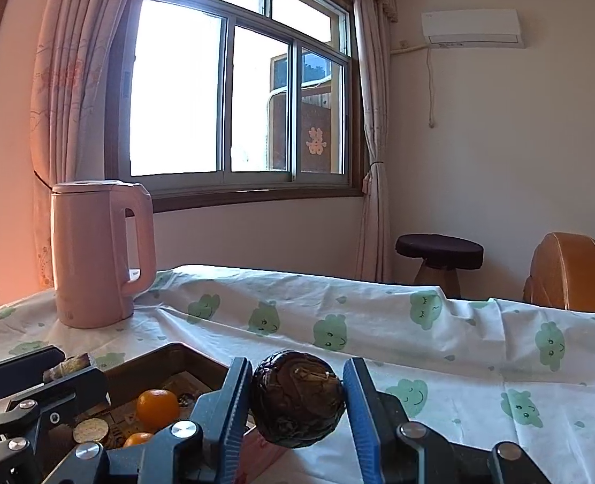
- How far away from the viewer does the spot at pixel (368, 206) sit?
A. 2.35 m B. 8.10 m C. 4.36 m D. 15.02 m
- A
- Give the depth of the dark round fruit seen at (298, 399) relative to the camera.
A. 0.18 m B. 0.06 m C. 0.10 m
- C
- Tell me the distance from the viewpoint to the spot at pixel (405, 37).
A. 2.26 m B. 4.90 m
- A
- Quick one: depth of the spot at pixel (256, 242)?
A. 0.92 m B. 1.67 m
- B
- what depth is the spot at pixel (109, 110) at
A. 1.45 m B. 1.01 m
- B
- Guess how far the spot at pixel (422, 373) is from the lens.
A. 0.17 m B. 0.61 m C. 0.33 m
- C
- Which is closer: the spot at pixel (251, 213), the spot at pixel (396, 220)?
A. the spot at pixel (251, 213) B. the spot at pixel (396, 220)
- A
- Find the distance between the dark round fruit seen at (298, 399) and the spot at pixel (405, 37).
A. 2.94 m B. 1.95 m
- A
